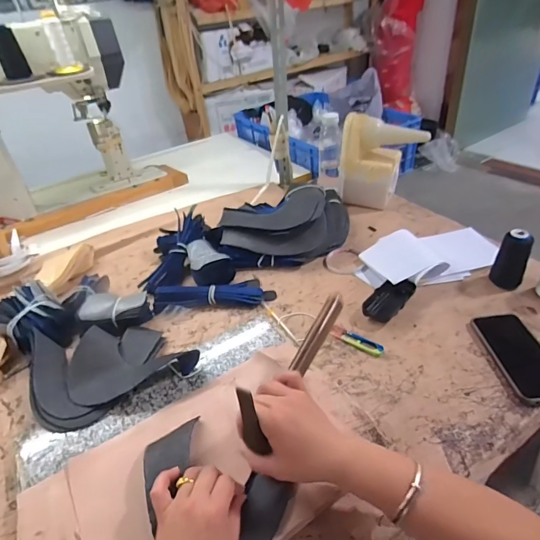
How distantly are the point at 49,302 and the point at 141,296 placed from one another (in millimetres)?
162

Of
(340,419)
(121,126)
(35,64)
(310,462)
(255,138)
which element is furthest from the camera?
(121,126)

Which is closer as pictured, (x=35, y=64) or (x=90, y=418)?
(x=90, y=418)

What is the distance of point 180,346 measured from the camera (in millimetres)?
633

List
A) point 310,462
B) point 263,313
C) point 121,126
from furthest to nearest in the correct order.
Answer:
1. point 121,126
2. point 263,313
3. point 310,462

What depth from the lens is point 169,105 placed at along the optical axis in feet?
7.711

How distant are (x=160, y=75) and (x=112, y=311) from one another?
2.061 meters

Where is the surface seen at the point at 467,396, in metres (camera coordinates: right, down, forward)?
(0.269, 0.173, 0.519)

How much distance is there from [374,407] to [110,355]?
401mm

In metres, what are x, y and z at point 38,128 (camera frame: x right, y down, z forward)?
(-1.375, -0.841, 2.257)

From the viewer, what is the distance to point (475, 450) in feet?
1.511

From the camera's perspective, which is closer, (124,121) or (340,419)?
(340,419)

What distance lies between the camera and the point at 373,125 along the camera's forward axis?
852 mm

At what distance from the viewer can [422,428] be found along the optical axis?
48.7 centimetres

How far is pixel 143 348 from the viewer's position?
615 mm

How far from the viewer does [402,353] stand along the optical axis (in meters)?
0.588

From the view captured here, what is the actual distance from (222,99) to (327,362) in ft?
6.591

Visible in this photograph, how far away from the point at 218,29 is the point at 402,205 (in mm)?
1716

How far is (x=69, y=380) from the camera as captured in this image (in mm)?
560

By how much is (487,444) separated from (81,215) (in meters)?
0.989

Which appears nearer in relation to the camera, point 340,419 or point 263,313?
point 340,419

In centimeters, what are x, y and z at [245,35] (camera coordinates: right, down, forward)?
(-13.9, -132.0, 213.7)

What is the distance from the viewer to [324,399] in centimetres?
50.9
